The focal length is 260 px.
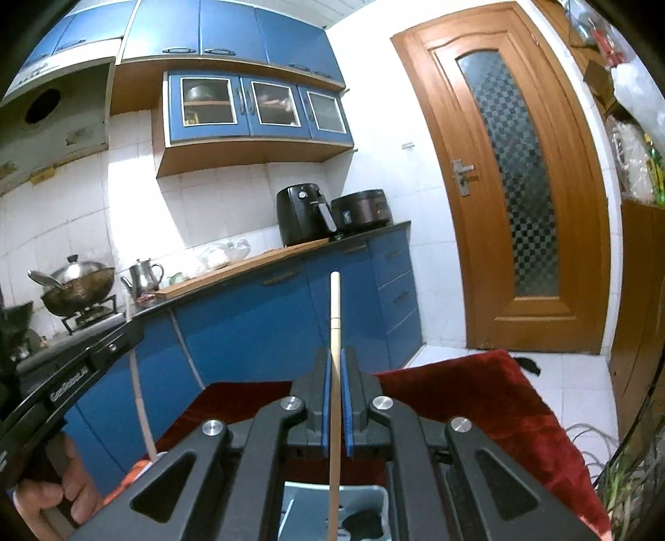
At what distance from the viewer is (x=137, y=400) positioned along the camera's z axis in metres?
0.150

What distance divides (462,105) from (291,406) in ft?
4.578

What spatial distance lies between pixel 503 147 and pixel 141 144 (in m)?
1.704

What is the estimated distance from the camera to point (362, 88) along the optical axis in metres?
1.196

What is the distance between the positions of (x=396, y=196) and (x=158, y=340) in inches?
52.48

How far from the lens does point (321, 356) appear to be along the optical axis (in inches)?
4.39

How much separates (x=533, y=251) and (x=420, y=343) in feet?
2.905

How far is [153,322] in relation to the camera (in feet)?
1.724

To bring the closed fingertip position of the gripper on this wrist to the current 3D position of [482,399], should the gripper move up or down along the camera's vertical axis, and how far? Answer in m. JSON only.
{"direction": "down", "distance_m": 0.103}

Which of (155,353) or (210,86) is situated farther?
(210,86)

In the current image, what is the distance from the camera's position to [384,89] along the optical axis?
1118 millimetres

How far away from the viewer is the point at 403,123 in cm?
114.7

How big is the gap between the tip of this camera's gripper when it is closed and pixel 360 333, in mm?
992

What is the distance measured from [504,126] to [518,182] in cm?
28.1

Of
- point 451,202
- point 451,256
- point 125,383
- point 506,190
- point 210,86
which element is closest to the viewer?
point 125,383

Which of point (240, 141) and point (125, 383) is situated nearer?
point (125, 383)

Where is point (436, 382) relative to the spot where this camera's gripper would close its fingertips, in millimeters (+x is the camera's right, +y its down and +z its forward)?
(148, 99, 203)

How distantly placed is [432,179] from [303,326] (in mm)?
988

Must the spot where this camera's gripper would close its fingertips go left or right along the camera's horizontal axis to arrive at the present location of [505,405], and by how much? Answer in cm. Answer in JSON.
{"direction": "right", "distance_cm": 20.5}

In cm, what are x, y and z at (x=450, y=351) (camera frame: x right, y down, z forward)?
(70.8, 37.7, 140.3)

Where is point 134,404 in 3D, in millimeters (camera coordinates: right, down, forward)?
(-519, 300, 461)

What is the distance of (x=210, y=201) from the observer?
1.095 m

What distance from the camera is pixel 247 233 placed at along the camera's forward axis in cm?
124.9

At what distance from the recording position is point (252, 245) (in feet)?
4.171

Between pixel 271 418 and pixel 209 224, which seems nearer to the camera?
pixel 271 418

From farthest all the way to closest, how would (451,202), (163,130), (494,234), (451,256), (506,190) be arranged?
1. (451,256)
2. (451,202)
3. (494,234)
4. (506,190)
5. (163,130)

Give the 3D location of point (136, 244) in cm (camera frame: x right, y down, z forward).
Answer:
(-84.9, -19.1, 84.8)
